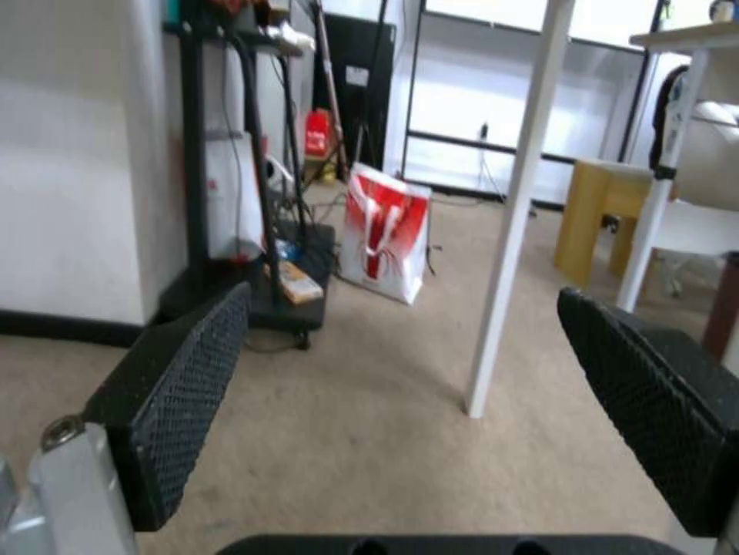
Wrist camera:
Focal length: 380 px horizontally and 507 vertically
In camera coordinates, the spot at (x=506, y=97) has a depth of 279.0 cm.
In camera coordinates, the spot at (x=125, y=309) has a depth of 89.8 cm.
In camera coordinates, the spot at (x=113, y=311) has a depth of 89.8 cm.
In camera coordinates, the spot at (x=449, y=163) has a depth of 292.3 cm.
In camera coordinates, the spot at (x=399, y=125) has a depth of 281.3 cm.
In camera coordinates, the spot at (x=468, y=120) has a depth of 283.3 cm.
